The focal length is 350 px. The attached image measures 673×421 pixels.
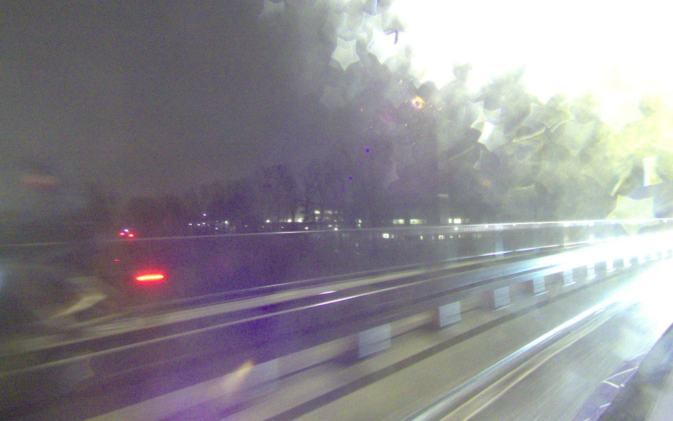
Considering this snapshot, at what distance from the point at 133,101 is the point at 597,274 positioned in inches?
348

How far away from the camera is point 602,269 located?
834 cm

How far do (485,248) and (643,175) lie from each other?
3556 inches

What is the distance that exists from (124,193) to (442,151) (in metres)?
7.94

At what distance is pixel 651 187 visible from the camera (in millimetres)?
67263

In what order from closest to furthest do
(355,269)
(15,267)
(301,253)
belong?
1. (15,267)
2. (301,253)
3. (355,269)

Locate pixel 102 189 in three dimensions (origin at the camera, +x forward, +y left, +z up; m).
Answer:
(3.35, 2.23, 0.19)

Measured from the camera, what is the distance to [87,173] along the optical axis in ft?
10.9

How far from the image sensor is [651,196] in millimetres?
69426

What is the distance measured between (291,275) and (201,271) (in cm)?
1936

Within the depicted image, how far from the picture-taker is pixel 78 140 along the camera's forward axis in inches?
125

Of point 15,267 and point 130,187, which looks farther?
point 130,187

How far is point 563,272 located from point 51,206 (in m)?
7.81

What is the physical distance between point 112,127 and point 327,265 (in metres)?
70.6

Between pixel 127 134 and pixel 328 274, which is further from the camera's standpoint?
pixel 328 274

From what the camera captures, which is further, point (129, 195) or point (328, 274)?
point (328, 274)

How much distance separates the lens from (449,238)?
9177mm

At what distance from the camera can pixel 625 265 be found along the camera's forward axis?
8765mm

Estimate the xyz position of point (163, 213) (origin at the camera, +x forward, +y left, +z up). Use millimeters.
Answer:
(3608, 1769, -26)

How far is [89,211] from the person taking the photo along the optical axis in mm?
3216

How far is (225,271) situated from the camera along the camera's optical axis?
2621 inches

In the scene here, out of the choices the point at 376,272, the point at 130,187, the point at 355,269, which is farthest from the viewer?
the point at 355,269

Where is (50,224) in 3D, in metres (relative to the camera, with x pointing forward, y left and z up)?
(2.91, 2.38, -0.11)
